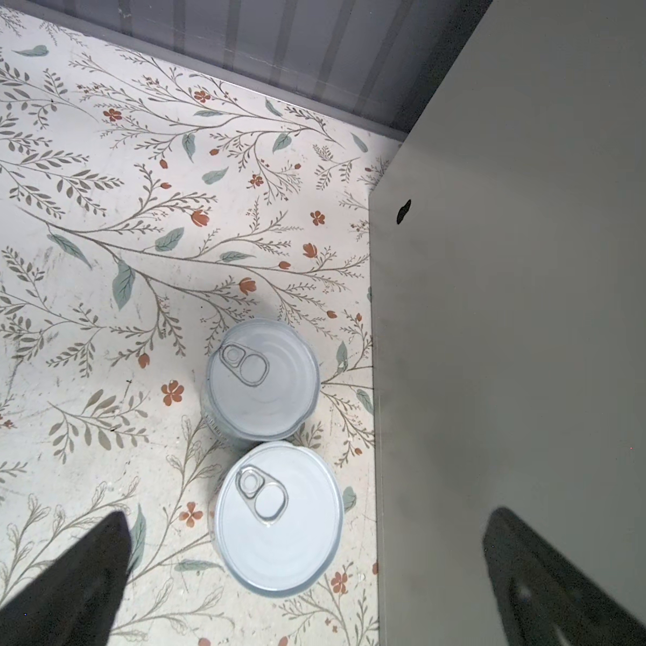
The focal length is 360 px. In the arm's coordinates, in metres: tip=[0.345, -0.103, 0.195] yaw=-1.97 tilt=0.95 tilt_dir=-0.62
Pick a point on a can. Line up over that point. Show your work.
Can: at (276, 507)
Going straight down, the gripper lands at: (239, 523)
Offset right in the image ≈ 0.021 m
Offset up in the image ≈ 0.008 m
Image right, in the arm's axes = (cos(yaw), sin(yaw)) = (cos(-1.97), sin(-1.97)) = (-0.389, -0.921)
Image up, in the arm's axes = (-sin(yaw), cos(yaw)) = (0.921, -0.389)
Move = offset right * image right + offset up * image up = 0.021 * (-0.389, -0.921) + 0.008 * (0.921, -0.389) = (-0.001, -0.022) m
Target = tip + move = (0.345, -0.103) + (-0.001, -0.022) = (0.344, -0.125) m
Distance to move = sqrt((-0.001)^2 + (-0.022)^2) = 0.022 m
Lined up to begin with (within 0.02 m)? 0.022 >= 0.02, so no
